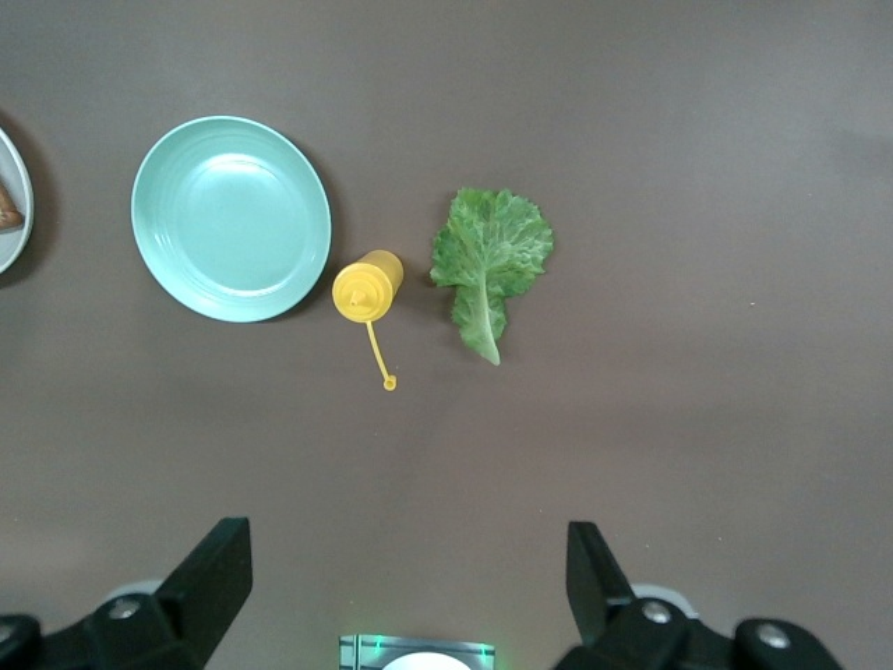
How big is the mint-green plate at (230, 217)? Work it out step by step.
True span ≈ 19.8 cm
Edge pixels: (156, 143), (306, 293)
Span in pixels = √((306 − 156)² + (293 − 143)²) = 212 px
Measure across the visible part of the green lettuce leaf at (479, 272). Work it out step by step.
True span ≈ 14.1 cm
Edge pixels: (455, 323), (517, 196)
Span in pixels = √((517 − 455)² + (323 − 196)²) = 141 px
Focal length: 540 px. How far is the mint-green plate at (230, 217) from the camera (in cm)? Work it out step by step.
Distance from the camera = focal length × true span ÷ span in pixels = 540 × 19.8 ÷ 212 = 50.4 cm
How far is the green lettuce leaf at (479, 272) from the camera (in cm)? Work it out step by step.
Distance from the camera = focal length × true span ÷ span in pixels = 540 × 14.1 ÷ 141 = 54.0 cm
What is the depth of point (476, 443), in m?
0.608
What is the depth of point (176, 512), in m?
0.641
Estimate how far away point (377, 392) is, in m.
0.596
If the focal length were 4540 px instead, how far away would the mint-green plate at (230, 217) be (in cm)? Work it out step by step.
Distance from the camera = focal length × true span ÷ span in pixels = 4540 × 19.8 ÷ 212 = 424.0 cm
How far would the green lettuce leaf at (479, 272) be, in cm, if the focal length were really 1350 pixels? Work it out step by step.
Distance from the camera = focal length × true span ÷ span in pixels = 1350 × 14.1 ÷ 141 = 135.0 cm
